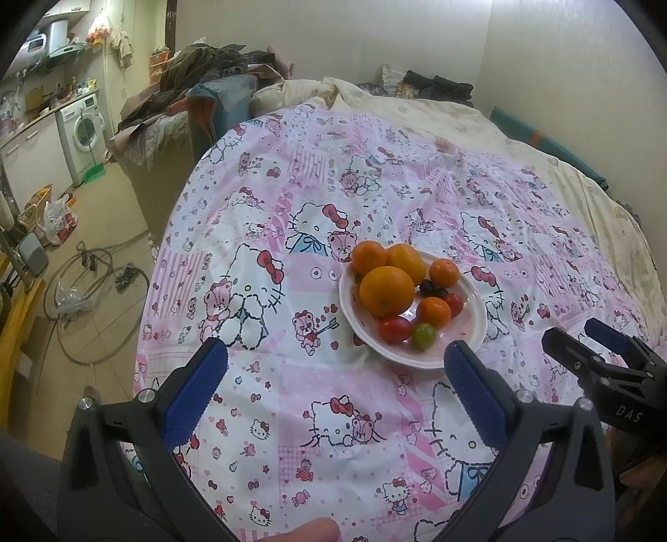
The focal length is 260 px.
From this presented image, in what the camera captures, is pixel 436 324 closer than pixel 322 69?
Yes

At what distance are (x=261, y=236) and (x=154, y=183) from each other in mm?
624

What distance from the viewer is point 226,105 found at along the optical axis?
397mm

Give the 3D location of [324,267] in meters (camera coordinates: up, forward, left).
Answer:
(0.000, 0.333, 0.013)

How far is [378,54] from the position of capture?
1.180m

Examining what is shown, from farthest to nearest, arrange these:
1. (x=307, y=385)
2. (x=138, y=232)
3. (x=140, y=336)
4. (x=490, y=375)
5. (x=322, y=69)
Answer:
(x=322, y=69), (x=138, y=232), (x=140, y=336), (x=307, y=385), (x=490, y=375)

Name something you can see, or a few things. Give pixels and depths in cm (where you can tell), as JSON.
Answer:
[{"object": "white plate", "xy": [471, 329], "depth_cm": 28.9}, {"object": "green tomato", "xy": [423, 335], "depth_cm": 26.7}, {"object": "washing machine", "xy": [84, 129]}, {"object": "largest", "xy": [386, 290], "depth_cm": 27.5}, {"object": "cream duvet", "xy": [458, 116], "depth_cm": 107.3}]

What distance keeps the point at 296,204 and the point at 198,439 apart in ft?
1.226

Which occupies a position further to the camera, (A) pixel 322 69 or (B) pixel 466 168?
(A) pixel 322 69

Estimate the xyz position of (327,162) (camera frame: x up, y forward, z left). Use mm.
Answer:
(239, 549, 16)

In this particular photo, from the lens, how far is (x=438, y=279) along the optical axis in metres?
0.331

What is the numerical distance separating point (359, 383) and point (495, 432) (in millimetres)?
199

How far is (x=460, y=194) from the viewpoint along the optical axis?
532 millimetres

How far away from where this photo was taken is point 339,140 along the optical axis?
596 mm

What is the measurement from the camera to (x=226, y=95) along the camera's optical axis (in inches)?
15.44

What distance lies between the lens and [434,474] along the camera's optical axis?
0.553ft

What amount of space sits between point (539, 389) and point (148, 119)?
42.42 inches

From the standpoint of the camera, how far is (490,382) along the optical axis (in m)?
0.069
